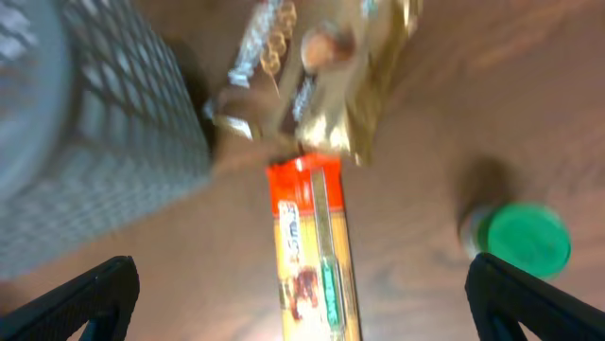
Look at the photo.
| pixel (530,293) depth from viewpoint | 6.9 centimeters |
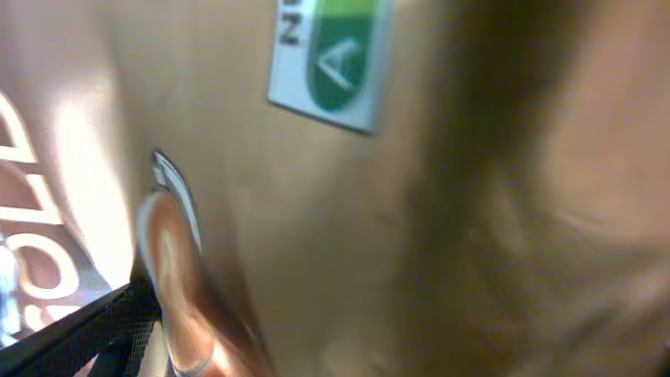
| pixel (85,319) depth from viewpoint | 7.3 centimeters |
